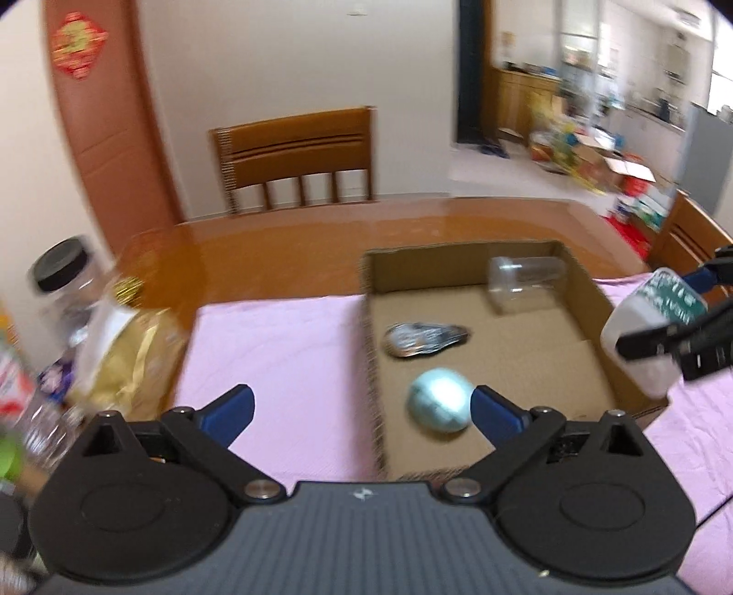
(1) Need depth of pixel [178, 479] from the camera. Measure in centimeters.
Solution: 6 cm
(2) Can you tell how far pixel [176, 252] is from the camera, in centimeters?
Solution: 51 cm
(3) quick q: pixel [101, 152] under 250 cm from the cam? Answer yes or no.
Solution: Yes
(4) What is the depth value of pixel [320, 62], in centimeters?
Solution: 149 cm
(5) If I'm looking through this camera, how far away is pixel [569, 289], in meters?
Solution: 0.35 m
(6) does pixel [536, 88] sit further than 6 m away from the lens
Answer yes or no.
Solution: No
